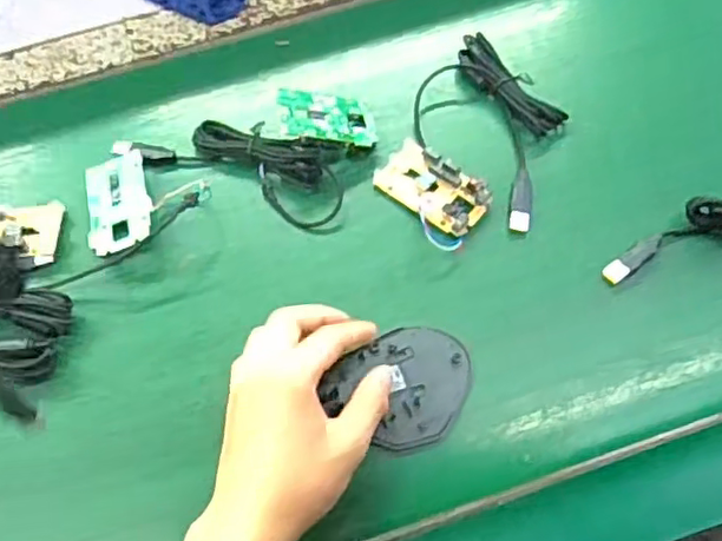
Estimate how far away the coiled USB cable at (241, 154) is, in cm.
52.5
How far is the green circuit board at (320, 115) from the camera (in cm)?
51.9
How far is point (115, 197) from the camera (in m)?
0.504
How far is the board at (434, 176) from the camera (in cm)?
52.2
